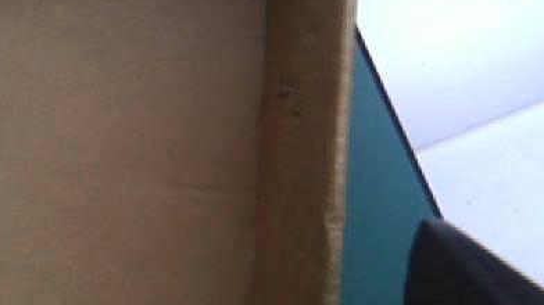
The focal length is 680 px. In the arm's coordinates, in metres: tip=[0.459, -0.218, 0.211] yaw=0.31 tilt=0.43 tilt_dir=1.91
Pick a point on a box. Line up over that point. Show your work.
Box: at (54, 15)
Spot straight below the gripper: (192, 191)
Error right in the image ~ -0.055 m
Error up in the image ~ 0.066 m
Image right, in the arm's axes = (cos(yaw), sin(yaw)) = (cos(0.31), sin(0.31)) = (0.952, 0.305)
Image up, in the arm's axes = (-sin(yaw), cos(yaw)) = (-0.305, 0.952)
Move = error right * image right + error up * image up = -0.055 * (0.952, 0.305) + 0.066 * (-0.305, 0.952) = (-0.072, 0.046) m
Goal = tip + move = (0.459, -0.218) + (-0.072, 0.046) = (0.387, -0.172) m
Length of the move = sqrt((-0.072)**2 + 0.046**2) = 0.085 m
Lined up to begin with (within 0.02 m)? 0.085 >= 0.02, so no
